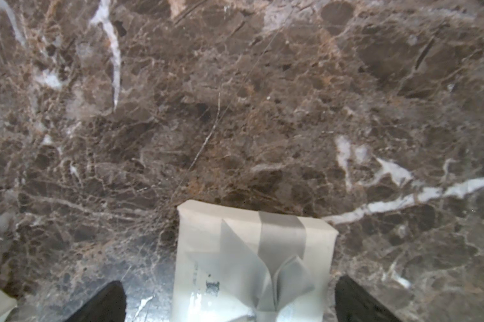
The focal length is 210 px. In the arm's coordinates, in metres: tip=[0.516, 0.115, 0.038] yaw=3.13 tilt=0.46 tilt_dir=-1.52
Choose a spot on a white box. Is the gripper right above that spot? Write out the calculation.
White box: at (205, 307)
Where the gripper would land: (230, 289)
Gap right in the image ≈ -0.011 m
Gap up in the image ≈ -0.008 m
Image right, in the arm's axes = (cos(yaw), sin(yaw)) = (cos(3.13), sin(3.13)) = (-1.000, 0.012)
Image up, in the arm's axes = (-sin(yaw), cos(yaw)) = (-0.012, -1.000)
Move = gap right × image right + gap up × image up = -0.011 × (-1.000, 0.012) + (-0.008) × (-0.012, -1.000) = (0.011, 0.008) m
New position = tip + move = (0.516, 0.115) + (0.011, 0.008) = (0.527, 0.123) m
Length of the move = √(0.011² + 0.008²) = 0.014 m
Lined up (within 0.02 m)? 0.014 < 0.02, so yes
